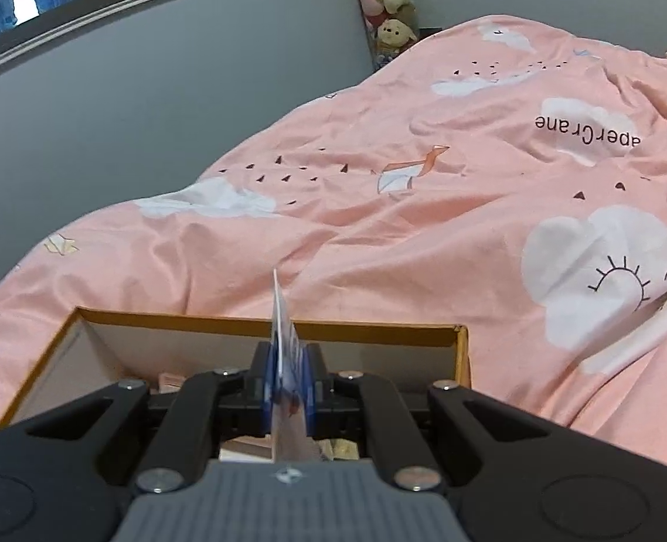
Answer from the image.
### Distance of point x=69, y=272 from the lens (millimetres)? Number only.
393

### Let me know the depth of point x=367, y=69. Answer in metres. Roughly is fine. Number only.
2.17

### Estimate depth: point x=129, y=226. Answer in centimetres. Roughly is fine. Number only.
47

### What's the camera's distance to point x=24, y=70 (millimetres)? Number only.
989

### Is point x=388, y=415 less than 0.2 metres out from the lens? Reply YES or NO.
YES

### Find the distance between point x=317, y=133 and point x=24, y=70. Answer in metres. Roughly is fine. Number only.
1.03

